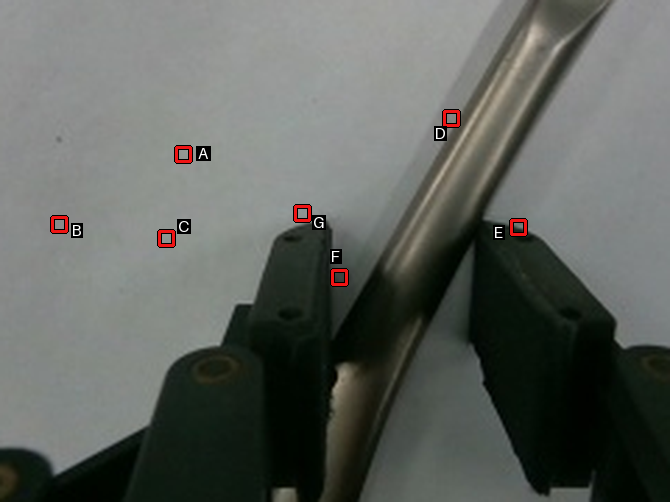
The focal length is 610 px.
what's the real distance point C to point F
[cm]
I get 3.2cm.
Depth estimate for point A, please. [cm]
Somewhere near 10.6cm.
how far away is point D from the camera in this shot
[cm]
About 10.3cm.
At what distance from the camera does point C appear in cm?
It's about 10.9cm away.
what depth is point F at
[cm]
About 10.9cm from the camera.
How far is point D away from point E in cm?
Around 2.2cm, point to point.
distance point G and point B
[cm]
My estimate is 4.3cm.
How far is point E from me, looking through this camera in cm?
10.5cm.
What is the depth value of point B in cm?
Close to 10.9cm.
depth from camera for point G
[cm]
That's 10.7cm.
